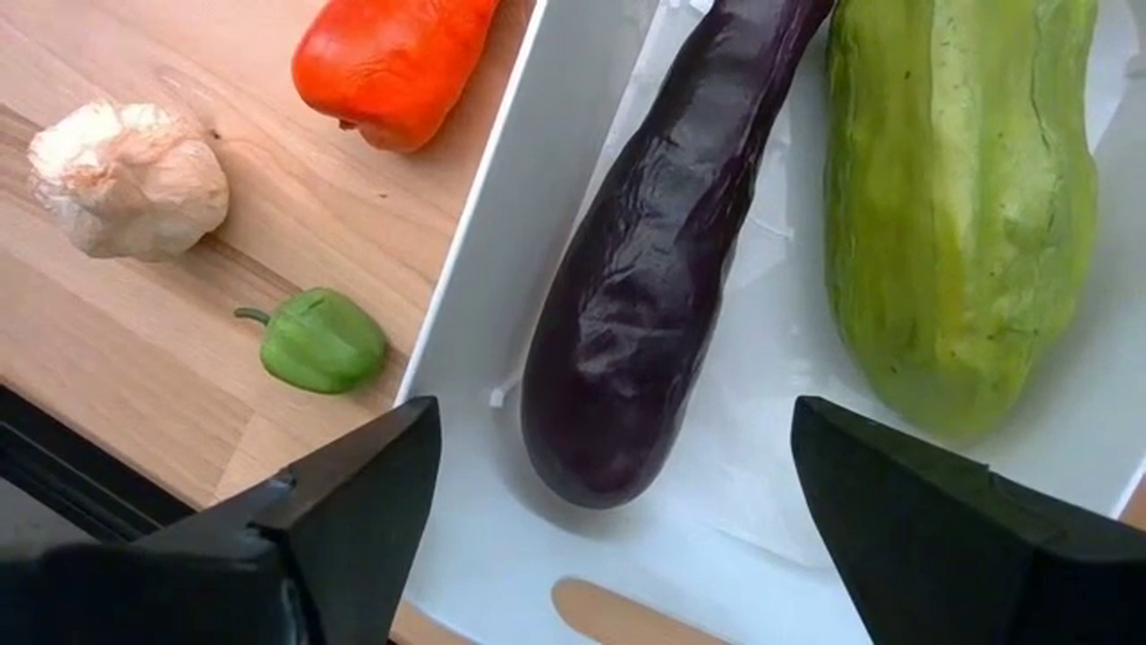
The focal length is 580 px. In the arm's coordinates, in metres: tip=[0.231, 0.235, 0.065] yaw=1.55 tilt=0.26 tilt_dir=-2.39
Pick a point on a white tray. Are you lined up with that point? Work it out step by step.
White tray: pixel (536, 180)
Spot straight below the gripper: (640, 384)
Gap right in the picture ≈ -0.025 m
Gap up in the picture ≈ 0.046 m
Picture right, in the arm's axes = (cos(yaw), sin(yaw)) = (cos(1.55), sin(1.55)) = (0.021, 1.000)
Picture up, in the arm's axes = (-sin(yaw), cos(yaw)) = (-1.000, 0.021)
Move = gap right × picture right + gap up × picture up = -0.025 × (0.021, 1.000) + 0.046 × (-1.000, 0.021) = (-0.047, -0.024) m
Target = tip + move = (0.231, 0.235) + (-0.047, -0.024) = (0.184, 0.211) m
Distance to move = √((-0.047)² + (-0.024)²) = 0.053 m
Lined up (within 0.02 m)? 0.053 ≥ 0.02, so no
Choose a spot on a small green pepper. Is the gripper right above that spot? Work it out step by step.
Small green pepper: pixel (321, 341)
Spot straight below the gripper: (640, 384)
Gap right in the picture ≈ -0.095 m
Gap up in the picture ≈ 0.003 m
Picture right, in the arm's axes = (cos(yaw), sin(yaw)) = (cos(1.55), sin(1.55)) = (0.021, 1.000)
Picture up, in the arm's axes = (-sin(yaw), cos(yaw)) = (-1.000, 0.021)
Move = gap right × picture right + gap up × picture up = -0.095 × (0.021, 1.000) + 0.003 × (-1.000, 0.021) = (-0.005, -0.095) m
Target = tip + move = (0.231, 0.235) + (-0.005, -0.095) = (0.226, 0.140) m
Distance to move = √((-0.005)² + (-0.095)²) = 0.095 m
Lined up (within 0.02 m)? 0.095 ≥ 0.02, so no
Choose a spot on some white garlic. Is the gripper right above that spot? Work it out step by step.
White garlic: pixel (124, 171)
Spot straight below the gripper: (640, 384)
Gap right in the picture ≈ -0.136 m
Gap up in the picture ≈ 0.050 m
Picture right, in the arm's axes = (cos(yaw), sin(yaw)) = (cos(1.55), sin(1.55)) = (0.021, 1.000)
Picture up, in the arm's axes = (-sin(yaw), cos(yaw)) = (-1.000, 0.021)
Move = gap right × picture right + gap up × picture up = -0.136 × (0.021, 1.000) + 0.050 × (-1.000, 0.021) = (-0.053, -0.135) m
Target = tip + move = (0.231, 0.235) + (-0.053, -0.135) = (0.178, 0.100) m
Distance to move = √((-0.053)² + (-0.135)²) = 0.145 m
Lined up (within 0.02 m)? 0.145 ≥ 0.02, so no
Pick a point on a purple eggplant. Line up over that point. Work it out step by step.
Purple eggplant: pixel (663, 269)
Spot straight below the gripper: (640, 384)
Gap right in the picture ≈ 0.004 m
Gap up in the picture ≈ 0.027 m
Picture right, in the arm's axes = (cos(yaw), sin(yaw)) = (cos(1.55), sin(1.55)) = (0.021, 1.000)
Picture up, in the arm's axes = (-sin(yaw), cos(yaw)) = (-1.000, 0.021)
Move = gap right × picture right + gap up × picture up = 0.004 × (0.021, 1.000) + 0.027 × (-1.000, 0.021) = (-0.027, 0.005) m
Target = tip + move = (0.231, 0.235) + (-0.027, 0.005) = (0.204, 0.240) m
Distance to move = √((-0.027)² + 0.005²) = 0.027 m
Already lined up (within 0.02 m)? 0.027 ≥ 0.02, so no
